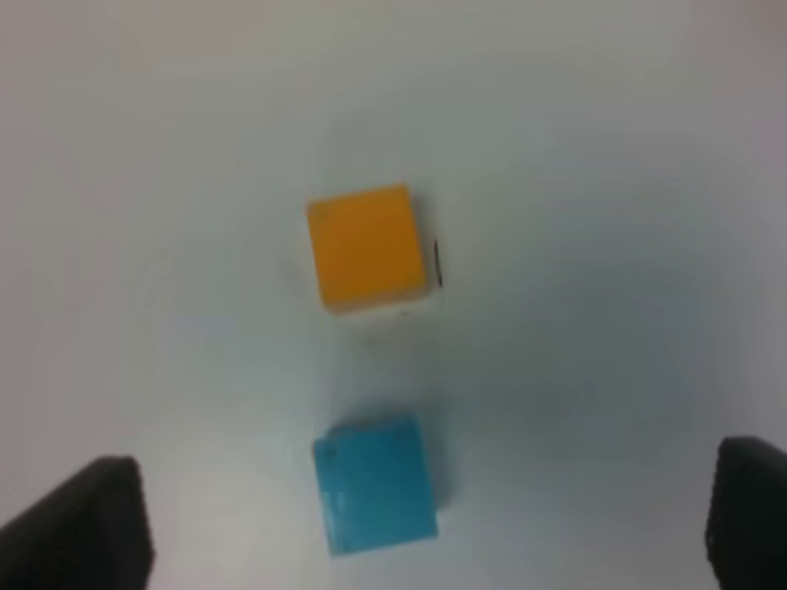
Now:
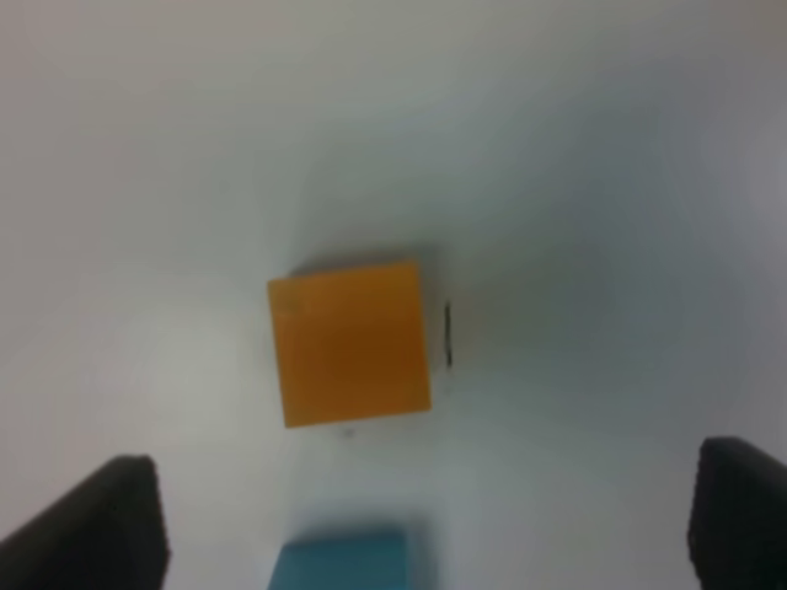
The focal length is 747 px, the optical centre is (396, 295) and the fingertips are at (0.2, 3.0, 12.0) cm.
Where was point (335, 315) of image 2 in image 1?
[353, 221]
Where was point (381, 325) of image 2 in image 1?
[387, 227]
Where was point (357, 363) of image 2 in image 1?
[371, 254]
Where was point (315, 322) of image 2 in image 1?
[339, 227]
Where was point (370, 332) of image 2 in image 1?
[379, 232]
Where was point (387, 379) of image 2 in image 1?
[394, 263]
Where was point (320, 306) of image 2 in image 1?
[342, 216]
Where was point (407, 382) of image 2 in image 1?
[408, 265]
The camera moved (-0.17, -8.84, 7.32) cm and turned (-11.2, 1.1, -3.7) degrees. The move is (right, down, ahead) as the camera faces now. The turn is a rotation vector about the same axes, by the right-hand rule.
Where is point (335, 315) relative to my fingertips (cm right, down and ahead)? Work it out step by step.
Match in image 1: (353, 221)
Lens distortion: small
Corrected for the turn = (353, 221) rotated by (11.2, -1.1, 3.7) degrees = (346, 65)
Parallax in y = 65 − 315 = -250 px
Pixels from centre = 65 − 295 = -230 px
Depth = (focal length × move down − pixels from centre × move ahead) / parallax = (747 × (-8.84) − (-230) × 7.32) / (-250) = (-6603.48 − (-1683.6)) / (-250) = -4919.88 / (-250) = 19.7 cm
Right of the camera = (x − centre x) × depth / focal length = (335 − 396) × 19.7 / 747 = -1.6 cm
Down from the camera = (y − centre y) × depth / focal length = (315 − 295) × 19.7 / 747 = 0.5 cm
Offset = (right, down, depth) − fingertips = (-1.6, 0.5, 19.7) − (0.2, 3.0, 12.0) = (-1.8, -2.5, 7.7) cm
Would the fingertips close on that exact spot? no
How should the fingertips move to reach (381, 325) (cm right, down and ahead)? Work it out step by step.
Match in image 1: (387, 227)
Lens distortion: small
Corrected for the turn = (387, 227) rotated by (11.2, -1.1, 3.7) degrees = (381, 74)
Parallax in y = 74 − 325 = -251 px
Pixels from centre = 74 − 295 = -221 px
Depth = (focal length × move down − pixels from centre × move ahead) / parallax = (747 × (-8.84) − (-221) × 7.32) / (-251) = (-6603.48 − (-1617.72)) / (-251) = -4985.76 / (-251) = 19.9 cm
Right of the camera = (x − centre x) × depth / focal length = (381 − 396) × 19.9 / 747 = -0.4 cm
Down from the camera = (y − centre y) × depth / focal length = (325 − 295) × 19.9 / 747 = 0.8 cm
Offset = (right, down, depth) − fingertips = (-0.4, 0.8, 19.9) − (0.2, 3.0, 12.0) = (-0.6, -2.2, 7.9) cm
Would the fingertips close on that exact spot? no
